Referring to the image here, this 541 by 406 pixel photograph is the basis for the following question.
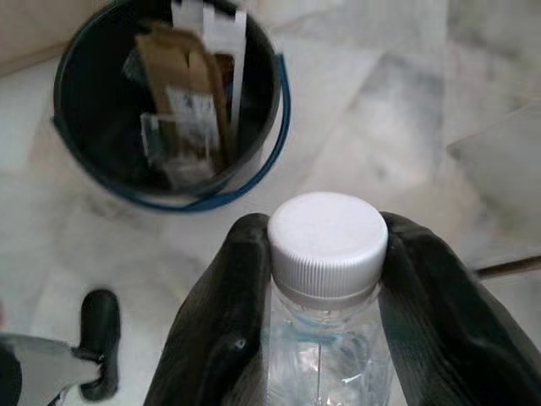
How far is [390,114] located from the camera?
2.345 feet

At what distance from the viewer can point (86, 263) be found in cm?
67.1

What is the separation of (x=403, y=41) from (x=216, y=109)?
0.496m

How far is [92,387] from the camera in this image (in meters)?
0.576

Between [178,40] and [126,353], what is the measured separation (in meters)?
0.552

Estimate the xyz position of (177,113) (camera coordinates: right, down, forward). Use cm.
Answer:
(-15.4, -14.5, 56.5)

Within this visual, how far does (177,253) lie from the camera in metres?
0.668

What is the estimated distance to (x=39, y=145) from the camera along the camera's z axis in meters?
0.721

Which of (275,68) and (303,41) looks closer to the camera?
(275,68)

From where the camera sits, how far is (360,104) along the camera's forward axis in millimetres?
717

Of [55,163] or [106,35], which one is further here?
[55,163]

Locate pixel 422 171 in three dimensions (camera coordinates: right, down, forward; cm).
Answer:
(30.8, -6.2, 69.3)

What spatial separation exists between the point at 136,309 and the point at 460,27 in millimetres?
939

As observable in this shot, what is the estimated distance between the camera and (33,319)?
25.87 inches

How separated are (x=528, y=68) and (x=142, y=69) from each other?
0.850 m

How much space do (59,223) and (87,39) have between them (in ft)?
1.301

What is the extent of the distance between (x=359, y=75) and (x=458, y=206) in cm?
33.9

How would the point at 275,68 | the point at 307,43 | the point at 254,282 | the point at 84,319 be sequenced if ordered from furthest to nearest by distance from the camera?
the point at 307,43, the point at 84,319, the point at 275,68, the point at 254,282

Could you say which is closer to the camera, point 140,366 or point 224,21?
point 224,21

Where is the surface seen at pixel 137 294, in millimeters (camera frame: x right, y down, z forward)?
(-256, 178, 657)

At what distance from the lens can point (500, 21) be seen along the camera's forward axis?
0.816 meters

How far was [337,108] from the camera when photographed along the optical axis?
71.6 centimetres

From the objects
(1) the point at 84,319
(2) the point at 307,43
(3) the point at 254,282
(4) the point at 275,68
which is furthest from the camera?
(2) the point at 307,43
